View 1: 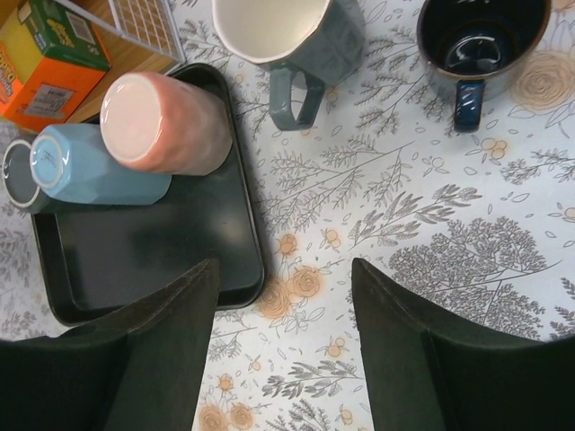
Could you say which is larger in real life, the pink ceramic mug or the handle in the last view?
pink ceramic mug

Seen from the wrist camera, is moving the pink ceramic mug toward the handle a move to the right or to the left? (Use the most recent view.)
right

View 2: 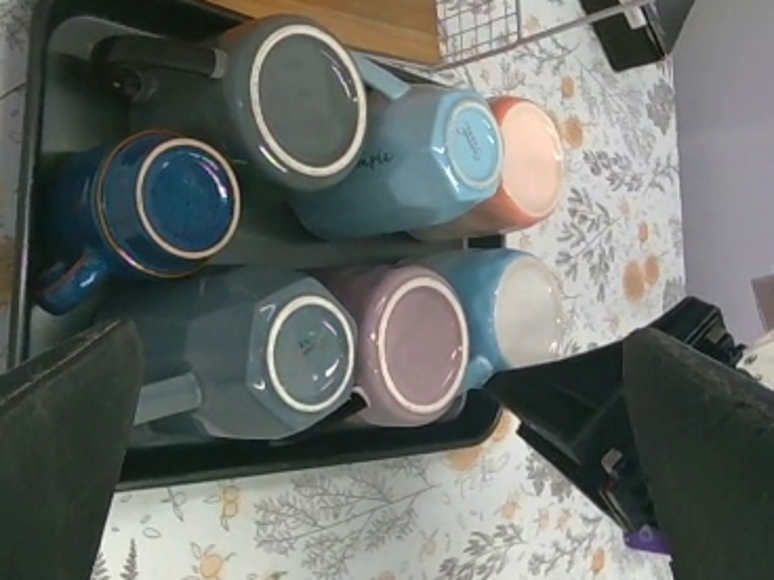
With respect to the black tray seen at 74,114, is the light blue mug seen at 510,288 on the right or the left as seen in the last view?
right

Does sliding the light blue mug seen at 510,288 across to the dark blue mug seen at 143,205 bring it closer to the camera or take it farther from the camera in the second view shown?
closer

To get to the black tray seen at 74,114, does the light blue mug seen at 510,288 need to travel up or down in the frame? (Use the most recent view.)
up

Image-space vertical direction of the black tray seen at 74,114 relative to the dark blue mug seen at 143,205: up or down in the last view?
up

